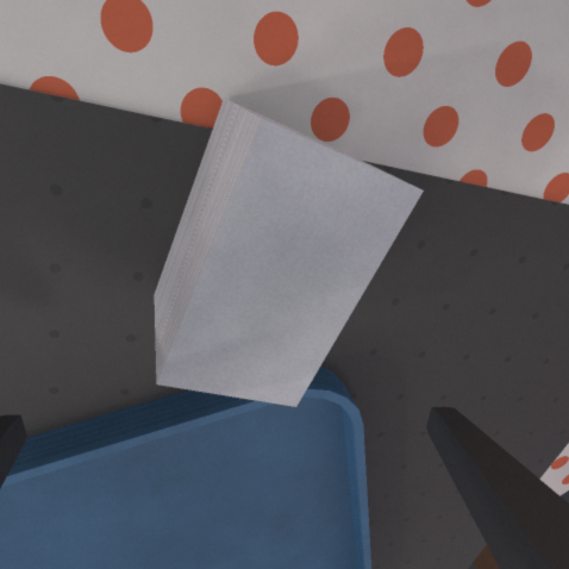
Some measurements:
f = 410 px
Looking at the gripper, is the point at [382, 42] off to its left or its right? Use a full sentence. In the photo, the point at [382, 42] is found to the right of the gripper.
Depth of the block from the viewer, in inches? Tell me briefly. The depth of the block is 3.6in.
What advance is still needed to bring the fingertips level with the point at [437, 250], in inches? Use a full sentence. The axial distance from the jaws to the point at [437, 250] is 2.7in.
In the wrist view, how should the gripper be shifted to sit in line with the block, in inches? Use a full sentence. Depth aside, aligning with the block needs a move of 0.4in right and 1.6in up.
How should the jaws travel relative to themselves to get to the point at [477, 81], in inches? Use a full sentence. Measured from the fingertips in the gripper frame, the point at [477, 81] lies 3.2in right, 3.1in up and 2.6in forward.
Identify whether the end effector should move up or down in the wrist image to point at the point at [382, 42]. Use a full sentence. Pointing the TCP at the point at [382, 42] means moving it in the image up.
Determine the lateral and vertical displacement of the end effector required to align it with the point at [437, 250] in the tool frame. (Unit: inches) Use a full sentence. Lining up the fingers on the point at [437, 250] means moving them 3.2in right and 0.7in up.
